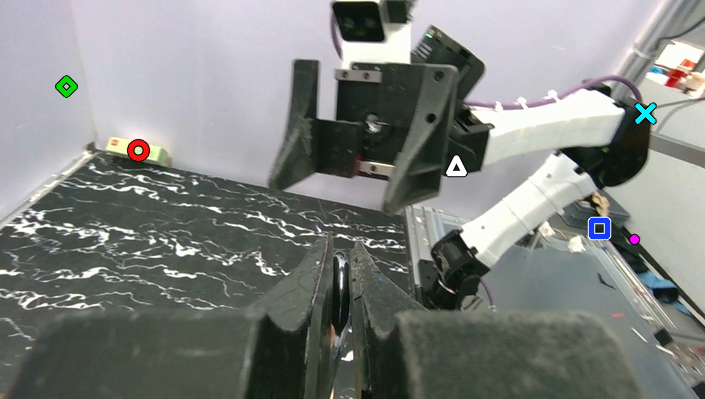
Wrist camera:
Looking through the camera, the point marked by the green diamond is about 704 millimeters away.
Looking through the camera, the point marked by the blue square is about 2370 millimeters away.
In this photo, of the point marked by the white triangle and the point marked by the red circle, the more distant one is the point marked by the red circle.
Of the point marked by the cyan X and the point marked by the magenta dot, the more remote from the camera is the point marked by the magenta dot.
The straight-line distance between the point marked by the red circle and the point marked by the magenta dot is 2961 millimeters.
